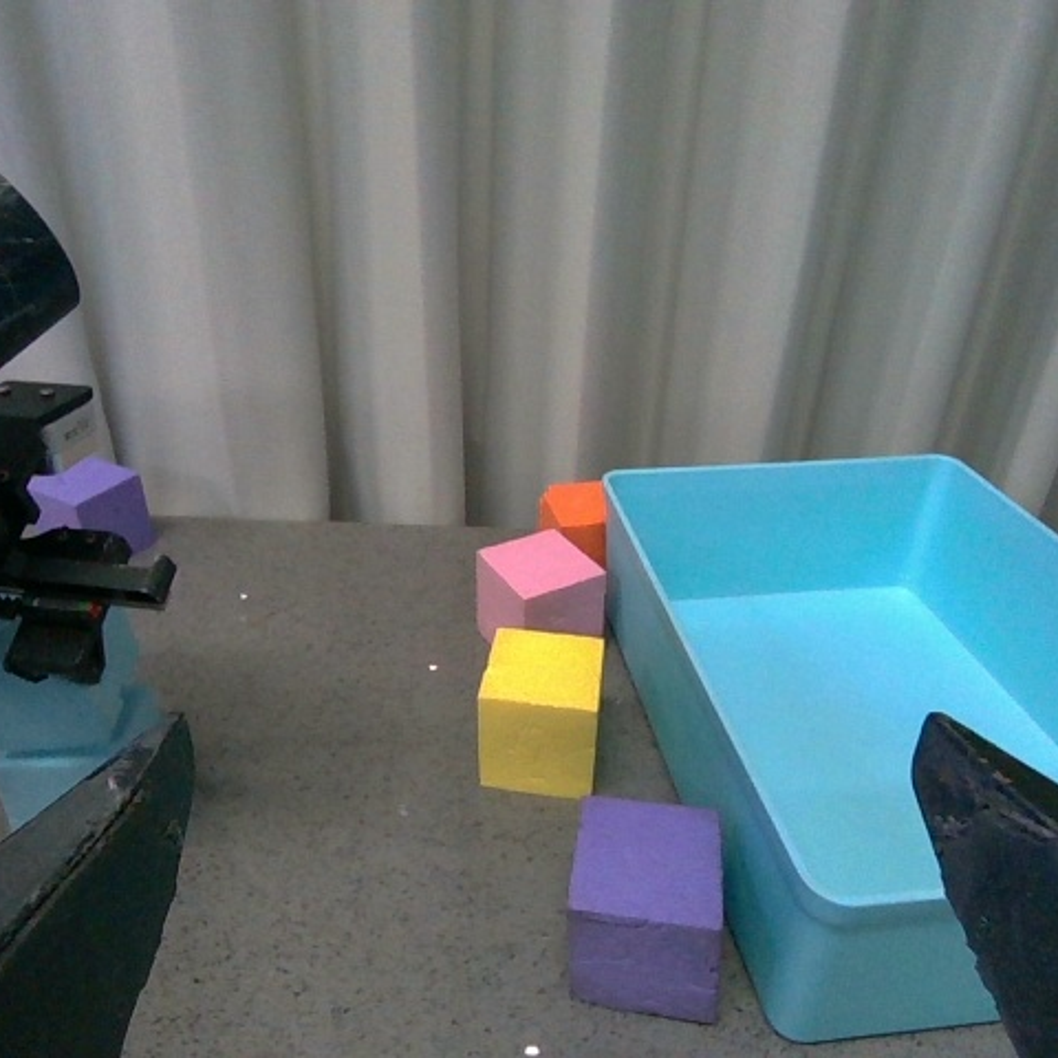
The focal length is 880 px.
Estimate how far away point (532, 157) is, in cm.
61.8
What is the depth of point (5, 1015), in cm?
6.6
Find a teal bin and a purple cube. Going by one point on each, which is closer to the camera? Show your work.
Teal bin: pixel (803, 607), depth ≈ 60.3 cm
Purple cube: pixel (646, 871), depth ≈ 34.7 cm
Comparison: 34.7 < 60.3
Closer: purple cube
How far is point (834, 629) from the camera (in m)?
0.58
